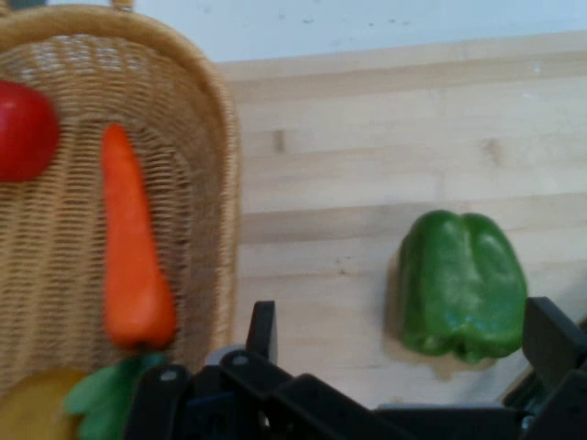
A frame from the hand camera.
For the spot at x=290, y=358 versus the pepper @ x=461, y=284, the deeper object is the spot at x=290, y=358.
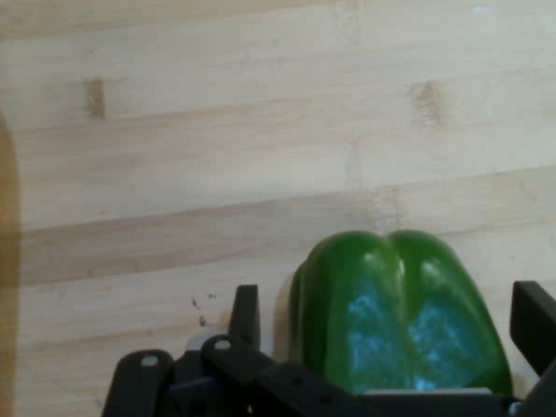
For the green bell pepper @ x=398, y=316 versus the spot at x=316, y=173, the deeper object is the spot at x=316, y=173.
